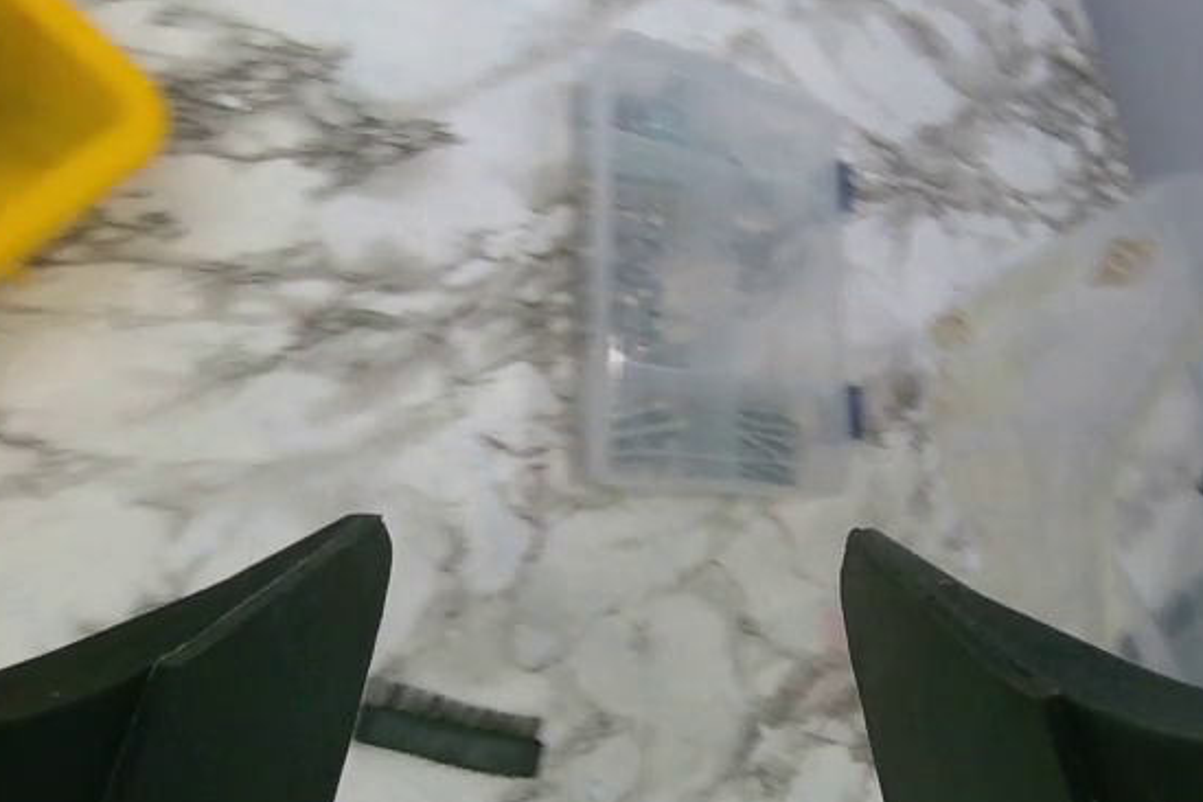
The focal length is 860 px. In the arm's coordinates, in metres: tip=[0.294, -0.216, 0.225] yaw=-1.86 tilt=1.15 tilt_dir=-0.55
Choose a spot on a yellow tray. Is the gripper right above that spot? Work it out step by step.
Yellow tray: pixel (51, 119)
Going straight down, the gripper lands at: (350, 589)
Error right in the picture ≈ -0.111 m
Error up in the picture ≈ 0.149 m
Picture right, in the arm's axes = (cos(yaw), sin(yaw)) = (cos(-1.86), sin(-1.86)) = (-0.285, -0.958)
Picture up, in the arm's axes = (-sin(yaw), cos(yaw)) = (0.958, -0.285)
Move = error right × picture right + error up × picture up = -0.111 × (-0.285, -0.958) + 0.149 × (0.958, -0.285) = (0.174, 0.064) m
Goal = tip + move = (0.294, -0.216) + (0.174, 0.064) = (0.468, -0.152) m
Length of the move = √(0.174² + 0.064²) = 0.185 m
Lined up (within 0.02 m)? 0.185 ≥ 0.02, so no
